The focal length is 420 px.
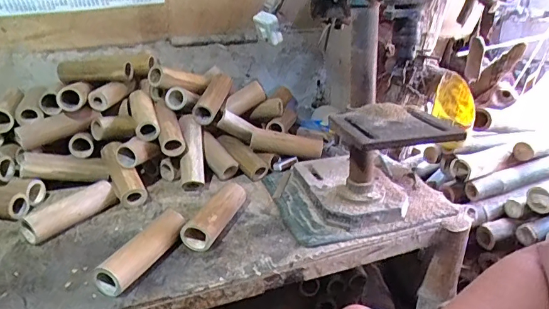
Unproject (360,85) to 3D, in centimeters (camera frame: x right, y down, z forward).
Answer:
(15.7, -12.6, 77.9)

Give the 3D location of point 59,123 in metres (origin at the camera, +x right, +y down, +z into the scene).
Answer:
(-0.502, -0.072, 0.990)

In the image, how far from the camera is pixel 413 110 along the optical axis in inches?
28.61

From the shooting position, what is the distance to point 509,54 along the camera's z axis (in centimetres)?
153.6

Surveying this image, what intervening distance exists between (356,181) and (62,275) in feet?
1.820

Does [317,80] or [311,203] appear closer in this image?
[311,203]

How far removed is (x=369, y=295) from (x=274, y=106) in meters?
0.548

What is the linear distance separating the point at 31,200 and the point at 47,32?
1.517 ft

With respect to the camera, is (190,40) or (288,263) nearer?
(288,263)

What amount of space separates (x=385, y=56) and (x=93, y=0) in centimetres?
73.1

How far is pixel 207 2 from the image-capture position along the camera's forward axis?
115.4 cm

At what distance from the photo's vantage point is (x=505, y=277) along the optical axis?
1.066 feet

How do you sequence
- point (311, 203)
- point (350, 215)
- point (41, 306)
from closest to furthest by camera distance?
point (41, 306) < point (350, 215) < point (311, 203)

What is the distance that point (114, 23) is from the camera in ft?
3.688

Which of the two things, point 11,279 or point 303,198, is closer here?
point 11,279

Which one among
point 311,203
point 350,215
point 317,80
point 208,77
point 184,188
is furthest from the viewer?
point 317,80

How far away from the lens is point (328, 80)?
134.4cm

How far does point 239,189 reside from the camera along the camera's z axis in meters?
0.893

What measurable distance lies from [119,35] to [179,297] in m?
0.777

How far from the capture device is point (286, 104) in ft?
4.735

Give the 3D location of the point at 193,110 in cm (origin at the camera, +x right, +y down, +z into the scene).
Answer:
(-19.5, -10.6, 101.9)

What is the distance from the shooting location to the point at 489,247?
3.261ft

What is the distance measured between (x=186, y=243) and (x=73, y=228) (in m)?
0.246
